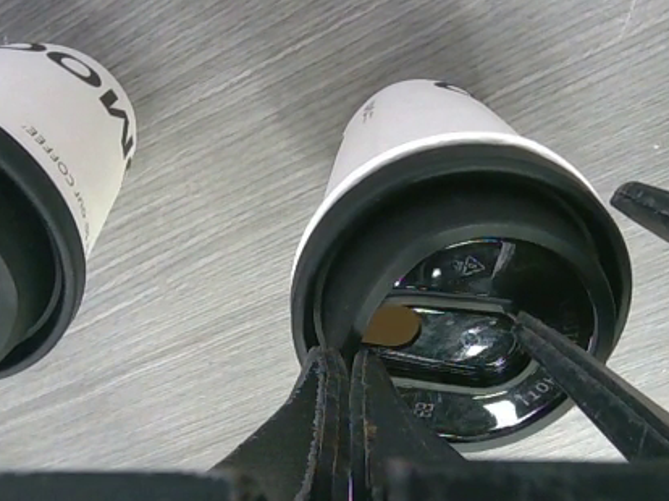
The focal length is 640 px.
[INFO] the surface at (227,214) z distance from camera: 0.28 m
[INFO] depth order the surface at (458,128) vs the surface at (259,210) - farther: the surface at (259,210)
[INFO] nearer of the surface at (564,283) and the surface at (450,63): the surface at (564,283)
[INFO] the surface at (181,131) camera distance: 0.27 m
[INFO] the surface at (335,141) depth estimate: 0.27 m
